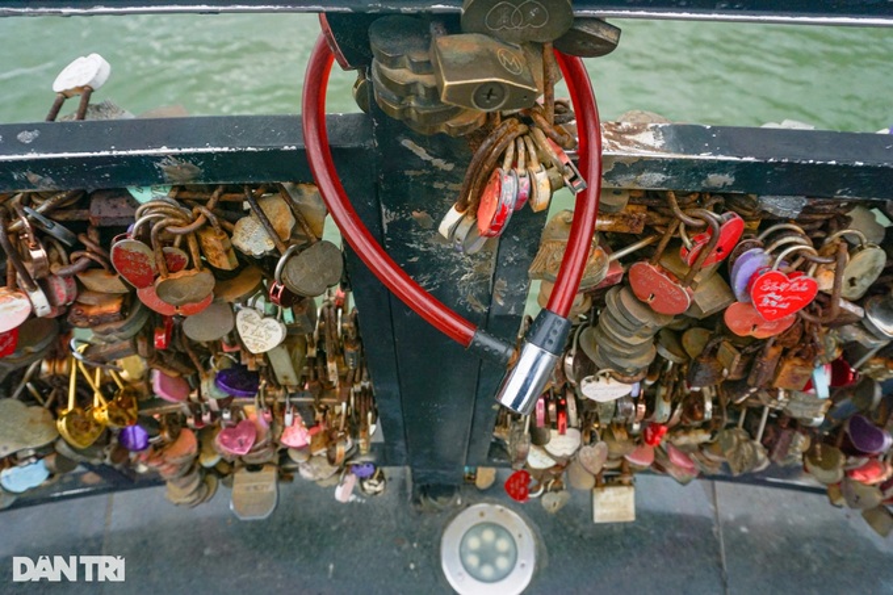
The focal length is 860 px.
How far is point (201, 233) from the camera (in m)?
0.738
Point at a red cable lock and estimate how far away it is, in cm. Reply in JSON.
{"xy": [423, 300], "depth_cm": 63.9}
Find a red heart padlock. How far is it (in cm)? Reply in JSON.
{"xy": [167, 308], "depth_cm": 78.6}
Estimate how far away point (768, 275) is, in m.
0.739
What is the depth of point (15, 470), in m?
1.058
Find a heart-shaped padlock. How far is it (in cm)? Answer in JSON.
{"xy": [782, 289], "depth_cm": 74.6}
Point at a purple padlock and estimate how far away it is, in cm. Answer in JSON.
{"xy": [747, 272], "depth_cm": 75.9}
